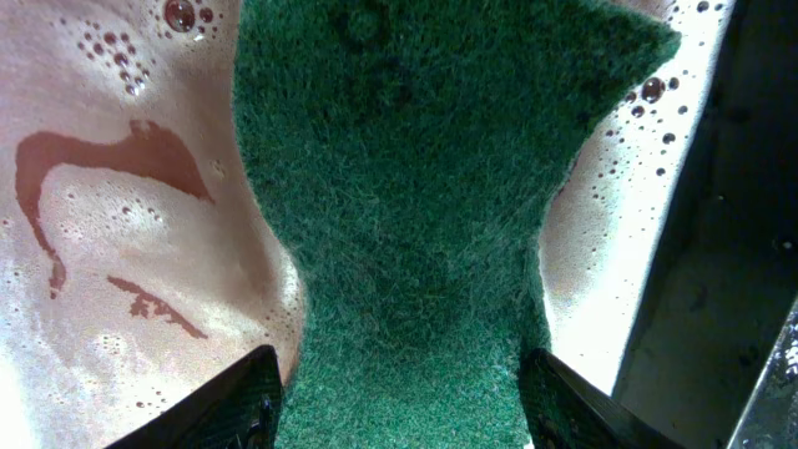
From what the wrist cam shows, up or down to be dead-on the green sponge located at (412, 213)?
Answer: up
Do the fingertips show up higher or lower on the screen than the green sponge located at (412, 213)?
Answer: lower
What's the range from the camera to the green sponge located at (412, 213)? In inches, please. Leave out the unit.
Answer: 3.2
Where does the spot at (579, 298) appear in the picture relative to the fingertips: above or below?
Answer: above
